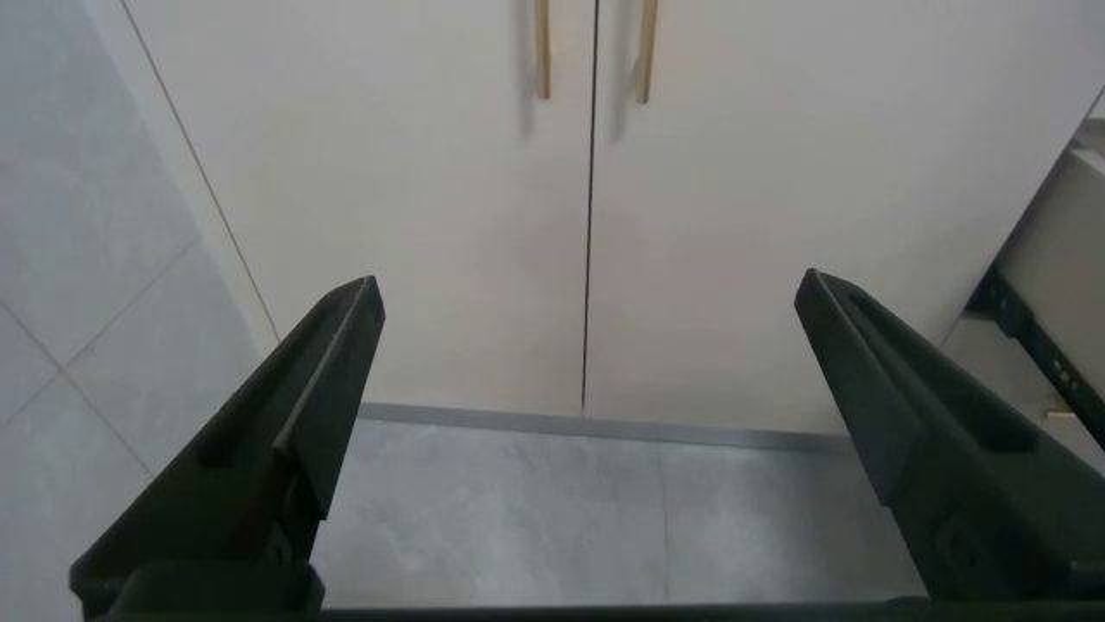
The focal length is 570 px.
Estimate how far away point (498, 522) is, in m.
0.837
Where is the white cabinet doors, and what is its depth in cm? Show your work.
Pixel: (691, 208)
Edges: (593, 217), (1017, 217)
Size in pixels = 1017 - 593 = 424 px
True size ≈ 40.1 cm
Depth = focal length · true size / size in pixels = 570 · 40.1 / 424 = 53.9 cm
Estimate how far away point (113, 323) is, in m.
0.542
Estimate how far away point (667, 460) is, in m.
0.900
